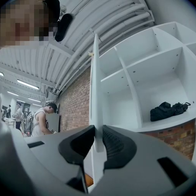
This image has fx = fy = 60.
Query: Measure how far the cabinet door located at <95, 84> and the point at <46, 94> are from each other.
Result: 4434 mm
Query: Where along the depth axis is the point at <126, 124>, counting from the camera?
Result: 418 mm
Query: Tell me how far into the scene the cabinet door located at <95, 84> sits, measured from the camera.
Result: 133 mm
